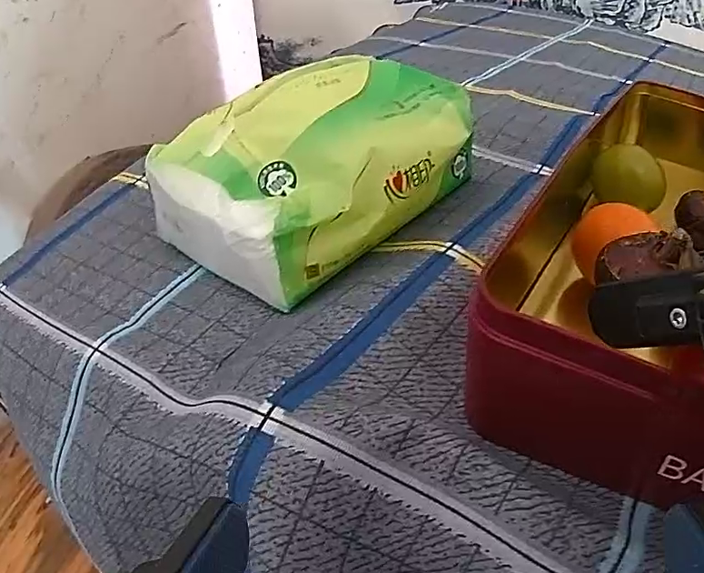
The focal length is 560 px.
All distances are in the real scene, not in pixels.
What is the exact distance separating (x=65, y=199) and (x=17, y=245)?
106mm

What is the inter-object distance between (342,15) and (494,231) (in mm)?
806

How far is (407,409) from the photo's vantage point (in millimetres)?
165

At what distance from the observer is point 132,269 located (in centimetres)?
25.7

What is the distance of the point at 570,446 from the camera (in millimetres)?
143

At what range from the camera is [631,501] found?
0.457ft

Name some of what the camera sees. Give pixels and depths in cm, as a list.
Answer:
- wooden chair (5, 535): 48.6 cm
- green tissue pack (315, 175): 21.4 cm

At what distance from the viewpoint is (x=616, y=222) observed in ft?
0.622

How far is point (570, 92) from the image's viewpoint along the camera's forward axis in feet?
1.309

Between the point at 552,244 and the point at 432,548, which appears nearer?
the point at 432,548

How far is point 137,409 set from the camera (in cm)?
18.8

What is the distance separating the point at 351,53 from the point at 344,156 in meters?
0.342

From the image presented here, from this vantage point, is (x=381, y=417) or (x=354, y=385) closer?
(x=381, y=417)

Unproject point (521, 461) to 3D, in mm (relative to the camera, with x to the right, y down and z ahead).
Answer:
(50, 52, 156)

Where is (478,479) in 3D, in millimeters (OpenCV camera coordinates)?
(33, 51, 139)

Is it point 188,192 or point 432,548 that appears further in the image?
point 188,192

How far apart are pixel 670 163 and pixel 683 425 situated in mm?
237

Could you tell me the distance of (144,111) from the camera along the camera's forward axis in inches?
36.92
